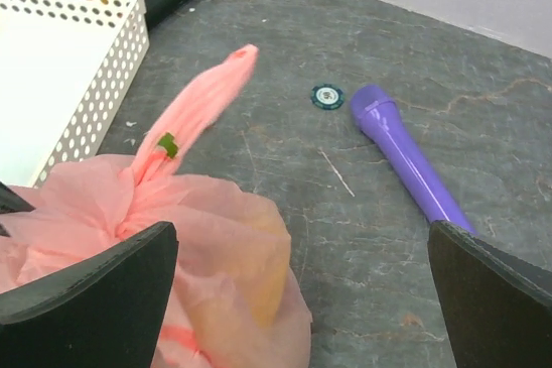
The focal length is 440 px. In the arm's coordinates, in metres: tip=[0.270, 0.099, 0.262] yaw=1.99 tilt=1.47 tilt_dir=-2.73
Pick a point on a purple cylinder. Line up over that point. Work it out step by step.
Purple cylinder: pixel (375, 111)
Spot straight below the gripper: (272, 366)
Error right in the picture ≈ 0.095 m
Error up in the picture ≈ 0.247 m
Picture right, in the arm's axes = (cos(yaw), sin(yaw)) = (cos(1.99), sin(1.99)) = (-0.407, 0.913)
Picture up, in the arm's axes = (-sin(yaw), cos(yaw)) = (-0.913, -0.407)
Move = error right · picture right + error up · picture up = 0.095 · (-0.407, 0.913) + 0.247 · (-0.913, -0.407) = (-0.264, -0.014) m
Target = tip + move = (0.270, 0.099) + (-0.264, -0.014) = (0.006, 0.085) m
Distance to move = √((-0.264)² + (-0.014)²) = 0.264 m
Lined up to begin with (within 0.02 m)? 0.264 ≥ 0.02, so no
